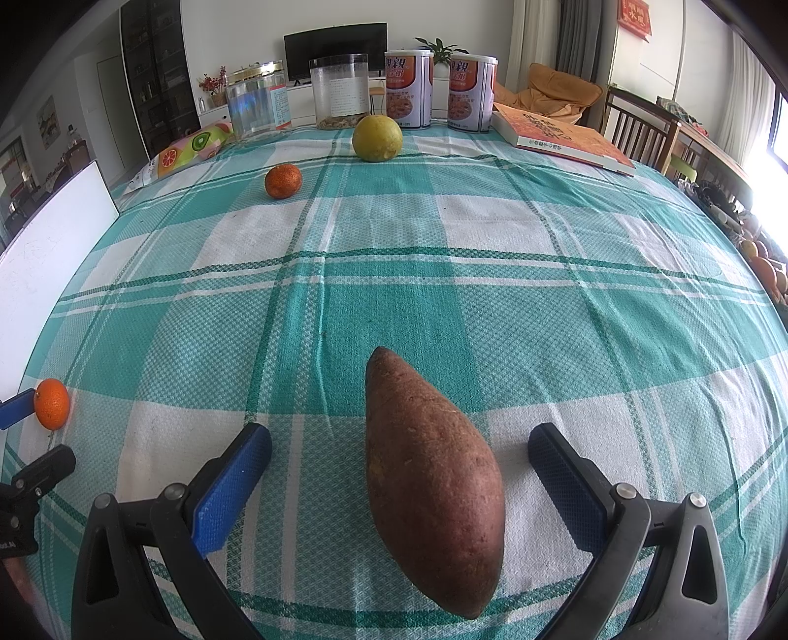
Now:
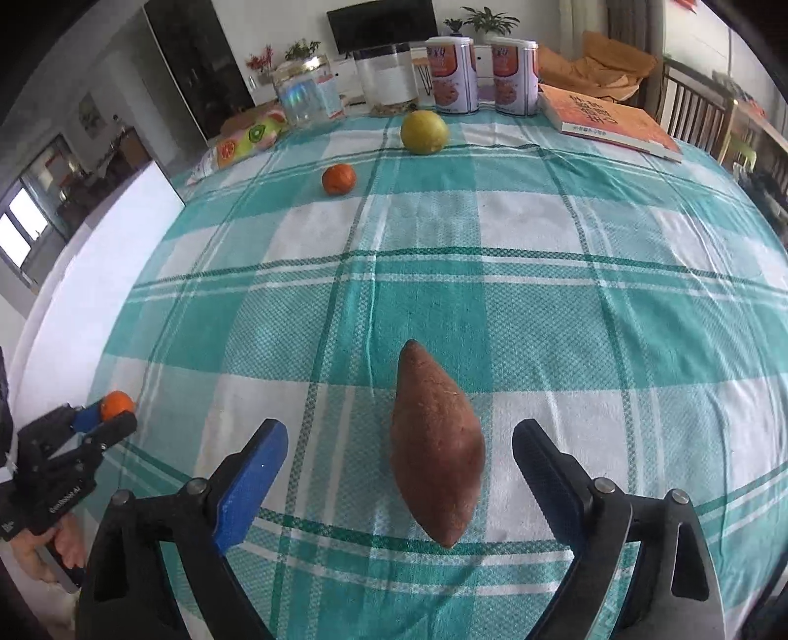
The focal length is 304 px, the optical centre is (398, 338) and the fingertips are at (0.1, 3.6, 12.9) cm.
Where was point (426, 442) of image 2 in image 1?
[431, 482]
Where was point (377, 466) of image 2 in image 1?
[346, 521]
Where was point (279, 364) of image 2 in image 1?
[206, 388]
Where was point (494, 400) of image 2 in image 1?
[490, 421]
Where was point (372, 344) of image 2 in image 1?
[323, 360]
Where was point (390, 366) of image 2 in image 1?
[349, 387]
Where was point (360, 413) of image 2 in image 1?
[314, 450]
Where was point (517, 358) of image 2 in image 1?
[507, 367]
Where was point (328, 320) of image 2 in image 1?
[267, 332]
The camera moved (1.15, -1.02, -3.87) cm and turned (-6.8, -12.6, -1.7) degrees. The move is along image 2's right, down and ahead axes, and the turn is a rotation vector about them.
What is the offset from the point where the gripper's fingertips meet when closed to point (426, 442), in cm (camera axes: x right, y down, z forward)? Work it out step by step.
Same point in image 1: (431, 482)
Lens distortion: small
With the camera's turn undone = (431, 482) rotated by (6.8, 12.6, 1.7) degrees = (494, 447)
Disparity in x = 494 − 426 = 68 px
Pixels from centre = 494 − 398 = 96 px
Depth = (focal length × move right − pixels from centre × move ahead) / disparity = (304 × 1.15 − 96 × (-3.87)) / 68 = (349.6 − (-371.52)) / 68 = 721.12 / 68 = 10.6 cm
Right of the camera ≈ 1.0 cm
Down from the camera ≈ 3.8 cm
Offset = (right, down, depth) − fingertips = (1.0, 3.8, 10.6) − (0.1, 3.6, 12.9) = (0.9, 0.2, -2.3) cm
Between the fingers? yes
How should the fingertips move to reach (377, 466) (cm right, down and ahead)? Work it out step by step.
Same point in image 1: (346, 521)
Lens distortion: too large to triangulate
Depth ≈ 13.8 cm
Right of the camera ≈ -1.0 cm
Down from the camera ≈ 6.2 cm
Offset = (right, down, depth) − fingertips = (-1.0, 6.2, 13.8) − (0.1, 3.6, 12.9) = (-1.1, 2.6, 0.9) cm
Between the fingers? no
